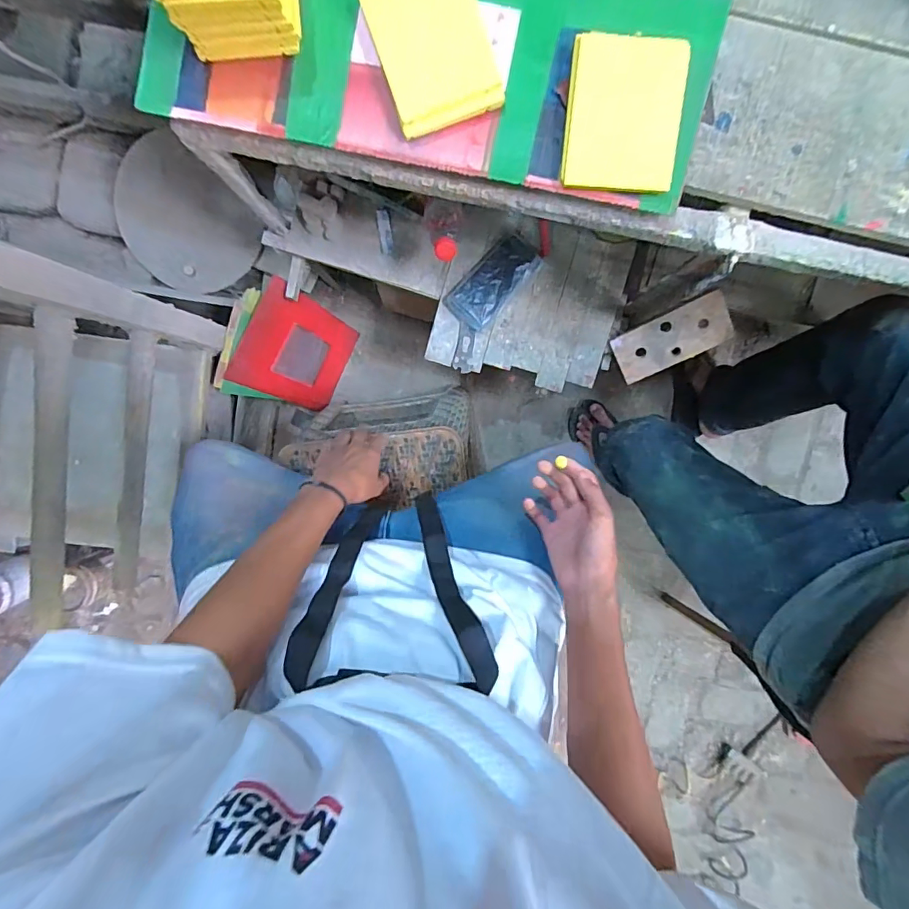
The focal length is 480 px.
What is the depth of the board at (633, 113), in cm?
49.0
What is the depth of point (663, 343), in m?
0.826
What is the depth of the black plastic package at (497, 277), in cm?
82.8
